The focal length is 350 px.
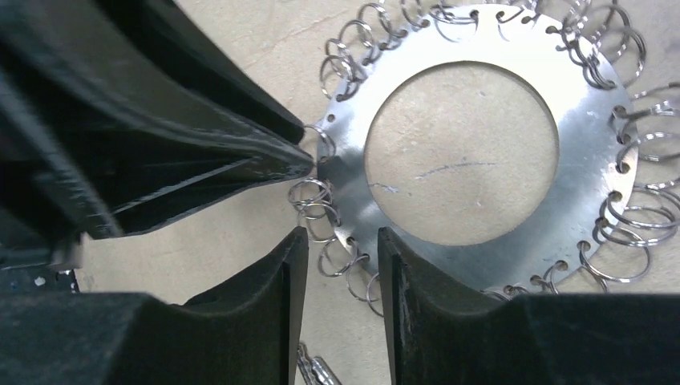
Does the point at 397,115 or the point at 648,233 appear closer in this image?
the point at 648,233

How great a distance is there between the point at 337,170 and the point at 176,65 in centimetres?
9.4

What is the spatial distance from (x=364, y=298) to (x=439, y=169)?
7.4 cm

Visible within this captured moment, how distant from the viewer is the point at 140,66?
0.080 metres

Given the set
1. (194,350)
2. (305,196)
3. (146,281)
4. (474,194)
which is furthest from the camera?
(146,281)

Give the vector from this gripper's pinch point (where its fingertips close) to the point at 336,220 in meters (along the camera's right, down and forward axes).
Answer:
(-0.004, -0.004, 0.033)

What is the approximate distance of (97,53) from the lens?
65 millimetres

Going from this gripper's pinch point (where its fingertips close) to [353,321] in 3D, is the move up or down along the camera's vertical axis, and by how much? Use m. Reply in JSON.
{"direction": "down", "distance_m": 0.047}

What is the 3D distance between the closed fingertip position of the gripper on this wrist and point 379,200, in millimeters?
34

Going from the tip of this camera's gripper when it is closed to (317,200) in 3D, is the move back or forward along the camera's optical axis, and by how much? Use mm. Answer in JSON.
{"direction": "forward", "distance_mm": 38}

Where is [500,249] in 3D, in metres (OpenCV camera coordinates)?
(0.068, 0.023, 0.153)

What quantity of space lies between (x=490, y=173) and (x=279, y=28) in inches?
5.77

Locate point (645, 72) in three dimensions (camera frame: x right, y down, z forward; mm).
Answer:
(120, -50, 138)

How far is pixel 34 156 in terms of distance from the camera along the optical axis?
7.8 centimetres

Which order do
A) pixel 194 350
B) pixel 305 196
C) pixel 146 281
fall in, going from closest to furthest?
pixel 194 350, pixel 305 196, pixel 146 281

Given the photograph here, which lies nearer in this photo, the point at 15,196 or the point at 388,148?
the point at 15,196

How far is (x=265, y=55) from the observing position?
20.8 cm

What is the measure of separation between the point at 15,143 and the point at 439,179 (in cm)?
14.7

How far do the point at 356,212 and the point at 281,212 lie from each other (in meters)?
0.046

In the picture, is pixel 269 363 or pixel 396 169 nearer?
pixel 269 363

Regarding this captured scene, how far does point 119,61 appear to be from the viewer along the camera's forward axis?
7.2cm

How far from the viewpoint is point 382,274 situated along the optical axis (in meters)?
0.136

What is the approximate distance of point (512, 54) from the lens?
0.512ft

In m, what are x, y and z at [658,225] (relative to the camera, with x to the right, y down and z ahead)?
(0.121, 0.011, 0.133)

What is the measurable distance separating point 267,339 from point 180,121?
0.058 meters

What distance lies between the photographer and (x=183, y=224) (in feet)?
0.734

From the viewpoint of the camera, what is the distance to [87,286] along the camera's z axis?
0.255 meters
